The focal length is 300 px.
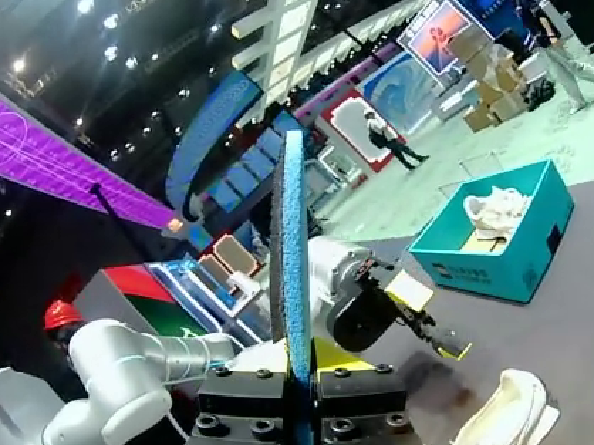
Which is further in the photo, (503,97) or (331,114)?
(331,114)

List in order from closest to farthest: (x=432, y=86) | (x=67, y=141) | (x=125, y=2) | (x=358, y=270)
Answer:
(x=358, y=270) → (x=125, y=2) → (x=67, y=141) → (x=432, y=86)

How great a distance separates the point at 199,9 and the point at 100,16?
218.7 centimetres

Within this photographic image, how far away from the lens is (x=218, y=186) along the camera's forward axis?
7669 mm

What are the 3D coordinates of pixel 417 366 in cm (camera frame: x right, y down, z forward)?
(27.3, 32.7, 59.2)

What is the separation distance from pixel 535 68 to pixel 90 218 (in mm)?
9678

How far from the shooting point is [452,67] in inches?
240.16

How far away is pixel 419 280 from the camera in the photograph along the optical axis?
2.947 feet

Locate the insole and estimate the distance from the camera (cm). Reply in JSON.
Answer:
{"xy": [293, 272], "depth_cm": 10.0}

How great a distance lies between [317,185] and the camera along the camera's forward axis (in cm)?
818.2

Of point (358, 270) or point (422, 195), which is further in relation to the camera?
point (422, 195)

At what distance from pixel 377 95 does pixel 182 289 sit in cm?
701.4

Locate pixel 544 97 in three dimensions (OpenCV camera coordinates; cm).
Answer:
(325.0, -168.3, 270.2)

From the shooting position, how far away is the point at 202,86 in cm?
701.7

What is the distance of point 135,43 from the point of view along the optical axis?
466.3cm

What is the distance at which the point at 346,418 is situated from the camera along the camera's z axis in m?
0.068

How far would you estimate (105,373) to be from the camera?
0.340 metres

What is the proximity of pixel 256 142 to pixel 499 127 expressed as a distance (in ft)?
19.272
